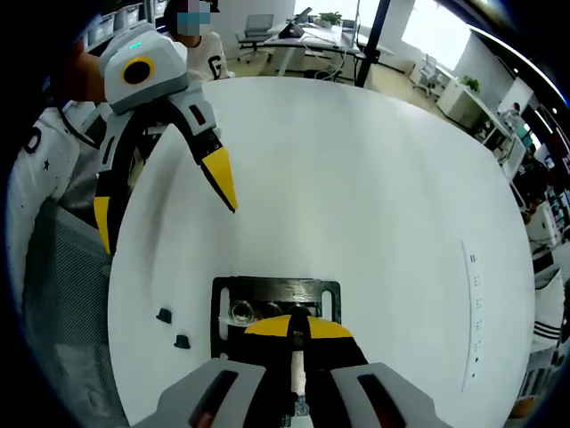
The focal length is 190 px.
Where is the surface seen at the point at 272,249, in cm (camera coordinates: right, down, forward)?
(-2.4, 2.8, 21.6)

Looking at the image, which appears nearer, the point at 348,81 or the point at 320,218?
the point at 320,218

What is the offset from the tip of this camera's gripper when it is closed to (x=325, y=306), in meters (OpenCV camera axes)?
(0.032, 0.027, 0.067)

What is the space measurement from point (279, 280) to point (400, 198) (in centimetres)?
22.7

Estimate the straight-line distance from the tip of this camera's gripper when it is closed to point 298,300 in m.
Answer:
0.027

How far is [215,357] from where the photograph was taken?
15.3 cm

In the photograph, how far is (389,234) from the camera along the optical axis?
23.6 centimetres

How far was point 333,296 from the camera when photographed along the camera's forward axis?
0.196m

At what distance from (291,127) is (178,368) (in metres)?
0.404

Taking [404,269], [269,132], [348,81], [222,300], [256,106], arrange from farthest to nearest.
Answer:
[348,81] > [256,106] > [269,132] > [404,269] > [222,300]

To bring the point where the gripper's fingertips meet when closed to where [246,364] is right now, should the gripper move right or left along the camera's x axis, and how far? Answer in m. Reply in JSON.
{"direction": "left", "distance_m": 0.022}

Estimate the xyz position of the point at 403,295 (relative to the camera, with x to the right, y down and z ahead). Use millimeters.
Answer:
(142, 91, 203)

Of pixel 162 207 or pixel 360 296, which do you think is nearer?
pixel 360 296

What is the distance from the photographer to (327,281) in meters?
0.202

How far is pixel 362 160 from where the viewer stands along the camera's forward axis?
0.287m

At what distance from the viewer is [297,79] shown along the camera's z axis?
40.4 centimetres

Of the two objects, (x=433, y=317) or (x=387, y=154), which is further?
(x=387, y=154)

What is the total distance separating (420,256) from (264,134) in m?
0.314

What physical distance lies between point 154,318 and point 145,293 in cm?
3.4

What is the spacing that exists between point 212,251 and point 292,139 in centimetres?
21.4

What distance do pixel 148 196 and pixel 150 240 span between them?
0.253 ft

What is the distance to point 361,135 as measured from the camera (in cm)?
31.6

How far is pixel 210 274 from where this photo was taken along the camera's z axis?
19.7cm

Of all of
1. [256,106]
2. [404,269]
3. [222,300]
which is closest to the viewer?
[222,300]

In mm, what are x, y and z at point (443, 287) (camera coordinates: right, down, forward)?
(230, 95, 209)

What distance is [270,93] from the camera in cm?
35.9

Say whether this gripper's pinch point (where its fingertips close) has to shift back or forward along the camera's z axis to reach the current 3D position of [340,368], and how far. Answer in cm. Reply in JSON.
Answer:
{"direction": "back", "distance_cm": 7.0}
